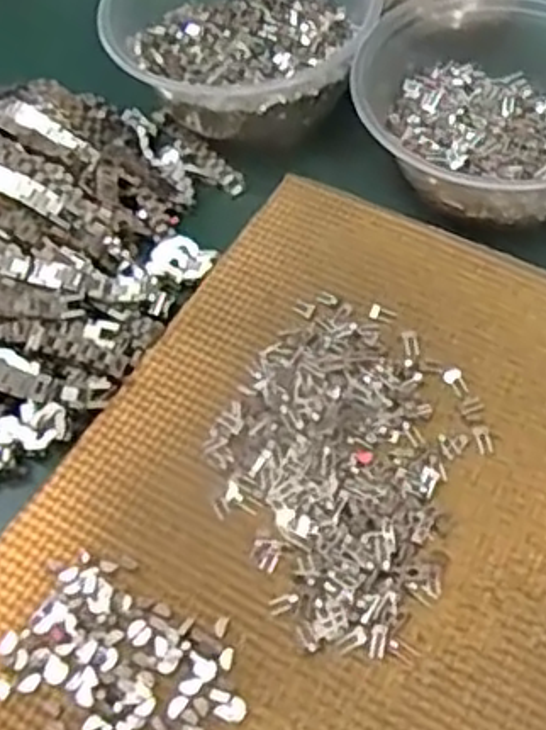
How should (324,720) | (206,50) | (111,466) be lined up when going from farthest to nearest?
(206,50) → (111,466) → (324,720)

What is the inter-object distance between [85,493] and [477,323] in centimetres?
16.8

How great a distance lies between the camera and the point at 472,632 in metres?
0.336

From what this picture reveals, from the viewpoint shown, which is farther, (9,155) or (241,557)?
(9,155)

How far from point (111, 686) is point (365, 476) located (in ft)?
0.353

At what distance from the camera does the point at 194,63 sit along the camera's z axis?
1.586ft

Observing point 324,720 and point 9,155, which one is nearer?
point 324,720

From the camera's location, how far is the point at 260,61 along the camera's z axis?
48.8cm

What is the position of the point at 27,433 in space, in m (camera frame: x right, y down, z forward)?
(-0.094, 0.024, 0.395)

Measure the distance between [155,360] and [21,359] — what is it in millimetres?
52

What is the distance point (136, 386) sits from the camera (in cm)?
40.3

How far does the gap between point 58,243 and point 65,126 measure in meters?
0.064

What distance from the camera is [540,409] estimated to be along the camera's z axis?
373mm

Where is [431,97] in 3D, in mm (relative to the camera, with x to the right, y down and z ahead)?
(76, -129, 439)

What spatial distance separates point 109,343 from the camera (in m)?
0.406

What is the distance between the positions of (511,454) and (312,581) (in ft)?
0.288

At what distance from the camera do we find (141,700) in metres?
0.337

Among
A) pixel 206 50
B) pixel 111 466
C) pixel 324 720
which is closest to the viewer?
pixel 324 720

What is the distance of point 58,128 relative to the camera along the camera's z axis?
1.436 feet

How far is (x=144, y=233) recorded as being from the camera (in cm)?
44.2

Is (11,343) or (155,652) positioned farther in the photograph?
(11,343)

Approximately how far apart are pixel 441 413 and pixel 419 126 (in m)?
0.140

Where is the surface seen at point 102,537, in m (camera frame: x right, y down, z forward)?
(-0.060, 0.059, 0.370)
